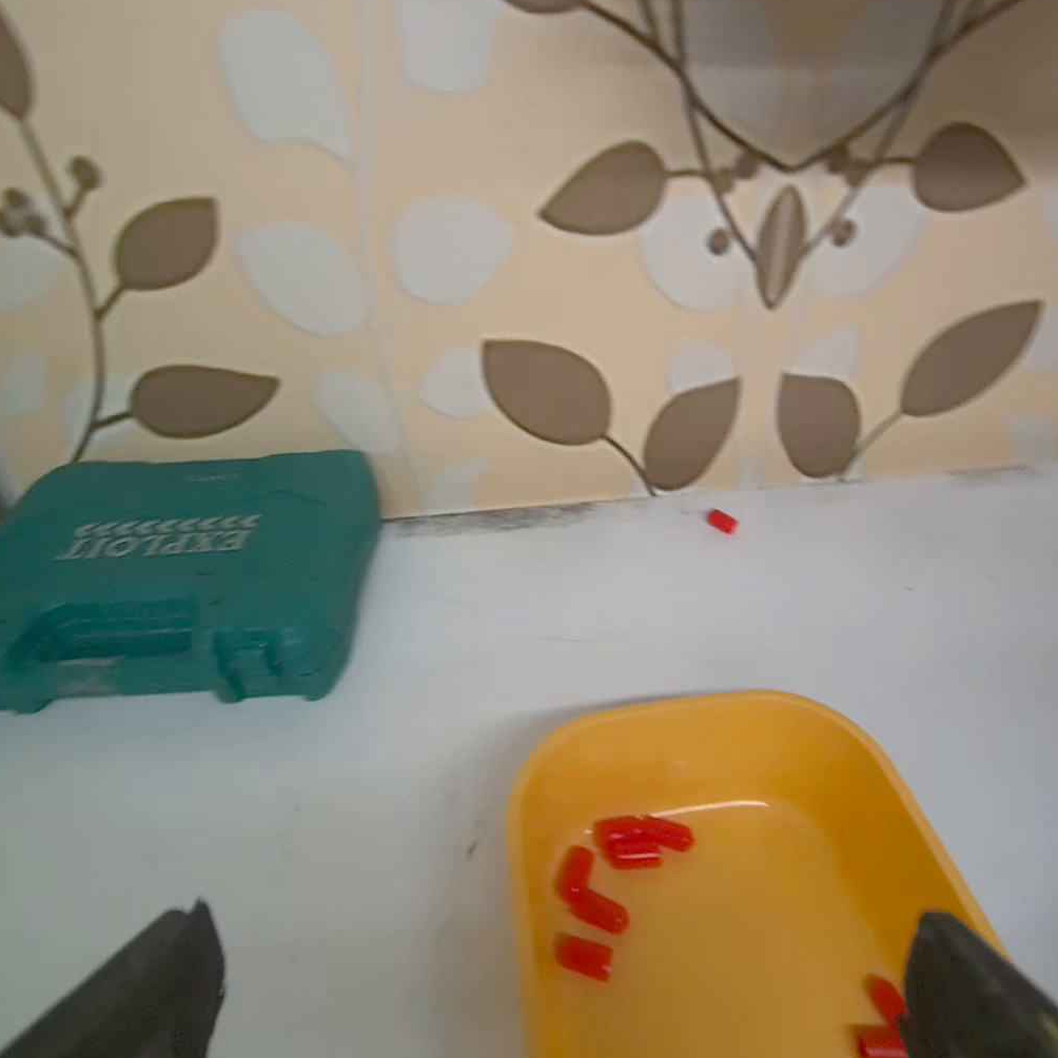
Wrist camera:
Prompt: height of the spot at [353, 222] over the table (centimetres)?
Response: roughly 20.1 cm

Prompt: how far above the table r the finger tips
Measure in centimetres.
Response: roughly 22.1 cm

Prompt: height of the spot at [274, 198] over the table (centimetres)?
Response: roughly 21.7 cm

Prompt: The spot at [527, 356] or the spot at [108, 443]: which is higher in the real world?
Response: the spot at [527, 356]

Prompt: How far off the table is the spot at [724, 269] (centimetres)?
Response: roughly 15.7 cm

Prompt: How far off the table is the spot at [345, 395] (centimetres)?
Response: roughly 9.0 cm

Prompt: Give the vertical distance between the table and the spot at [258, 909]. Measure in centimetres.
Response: roughly 0.0 cm

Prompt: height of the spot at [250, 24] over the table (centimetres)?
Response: roughly 30.1 cm

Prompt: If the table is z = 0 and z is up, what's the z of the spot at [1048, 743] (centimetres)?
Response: roughly 0.0 cm

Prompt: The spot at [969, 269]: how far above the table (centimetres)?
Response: roughly 14.4 cm

